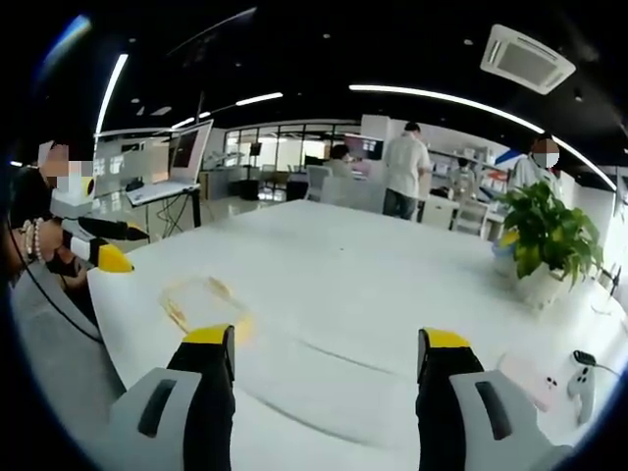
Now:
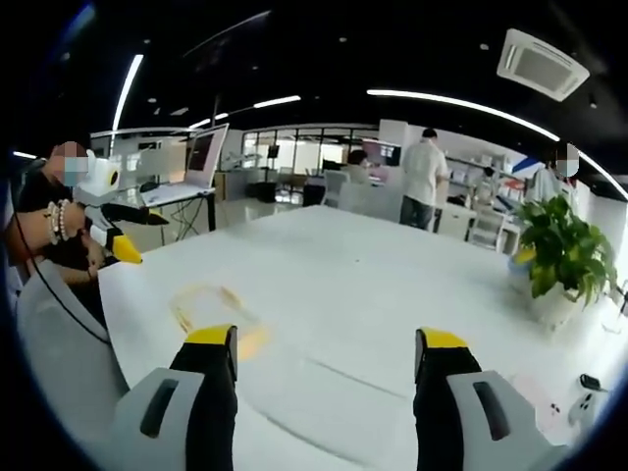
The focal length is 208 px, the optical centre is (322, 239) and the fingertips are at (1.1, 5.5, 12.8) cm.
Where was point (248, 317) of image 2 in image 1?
[238, 305]
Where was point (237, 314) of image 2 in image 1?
[228, 304]
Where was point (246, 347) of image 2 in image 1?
[239, 335]
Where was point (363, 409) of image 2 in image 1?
[359, 389]
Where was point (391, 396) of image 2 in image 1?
[385, 375]
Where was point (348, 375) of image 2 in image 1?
[342, 356]
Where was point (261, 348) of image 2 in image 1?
[253, 336]
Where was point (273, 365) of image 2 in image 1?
[266, 351]
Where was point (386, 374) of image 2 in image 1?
[379, 354]
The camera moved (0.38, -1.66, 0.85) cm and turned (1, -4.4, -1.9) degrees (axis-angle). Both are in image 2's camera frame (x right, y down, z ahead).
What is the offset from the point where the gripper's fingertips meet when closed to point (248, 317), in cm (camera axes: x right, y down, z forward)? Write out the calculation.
Same point in image 1: (238, 305)
Lens distortion: too large to triangulate
Depth by eye: about 31.6 cm
Right of the camera: about -12.3 cm
Down from the camera: about 13.1 cm
Offset = (right, down, depth) - fingertips = (-12.3, 13.1, 31.6) - (1.1, 5.5, 12.8) = (-13.4, 7.6, 18.8) cm
Between the fingers? no
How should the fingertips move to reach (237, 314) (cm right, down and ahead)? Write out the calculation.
Same point in image 1: (228, 304)
Lens distortion: too large to triangulate
Depth by eye: about 31.9 cm
Right of the camera: about -14.4 cm
Down from the camera: about 12.9 cm
Offset = (right, down, depth) - fingertips = (-14.4, 12.9, 31.9) - (1.1, 5.5, 12.8) = (-15.5, 7.4, 19.1) cm
Between the fingers? no
